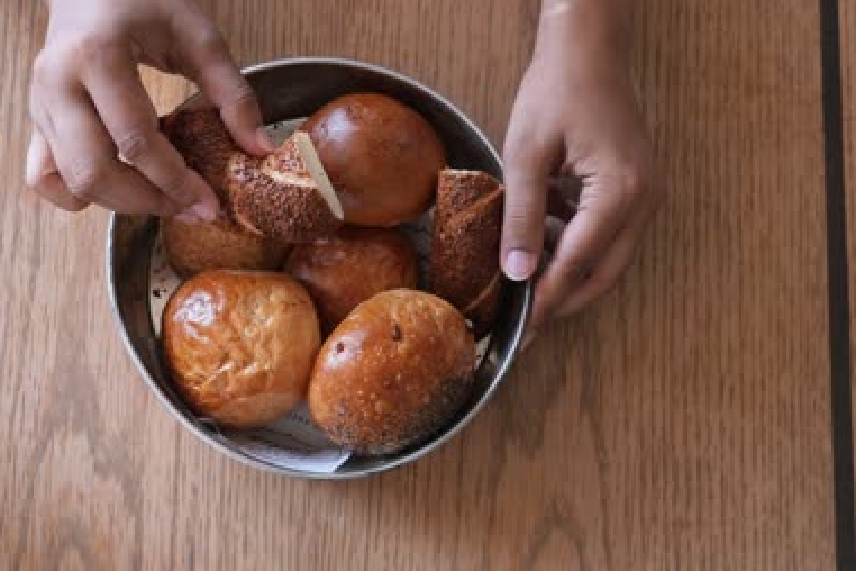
Using depth, how far is the metal bowl near 293,104 from the golden brown bread roll near 468,243? The estimated distance from the golden brown bread roll near 468,243 to the metal bowl near 293,104 is 14.4 cm.
So how far away from us is point 767,77 in this picture? The range from the camera to point 767,77 is 97.1 cm.
what is distance of the metal bowl near 293,104 to the camera The camera sees the metal bowl near 293,104 at a depth of 93.3 cm.
Is the golden brown bread roll near 468,243 more distant from the camera than 70 cm? (Y/N) Y
Say the depth of point 324,5. Seen from the camera, point 324,5 lies at a depth of 96.5 cm.
What is the Euclidean distance between point 223,381 and point 113,369? Taking depth into account, point 223,381 and point 113,369 are 9.8 cm apart.
